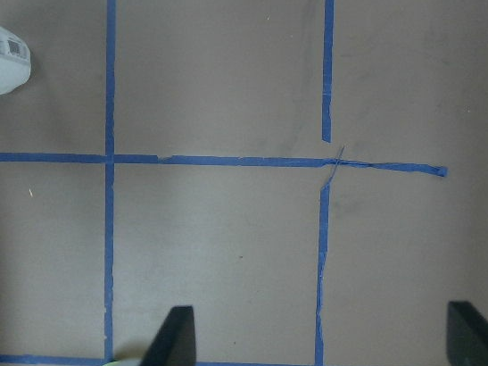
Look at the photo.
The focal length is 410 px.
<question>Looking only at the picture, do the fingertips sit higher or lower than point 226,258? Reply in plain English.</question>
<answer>In the picture, the fingertips appear lower than point 226,258.</answer>
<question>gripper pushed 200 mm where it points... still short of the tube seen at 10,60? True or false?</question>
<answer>true</answer>
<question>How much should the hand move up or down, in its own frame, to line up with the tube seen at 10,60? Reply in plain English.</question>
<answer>Nudge it 135 mm up.</answer>
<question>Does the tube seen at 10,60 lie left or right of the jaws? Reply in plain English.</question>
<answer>Left, I think.</answer>
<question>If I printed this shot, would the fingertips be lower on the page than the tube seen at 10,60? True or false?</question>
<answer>True.</answer>
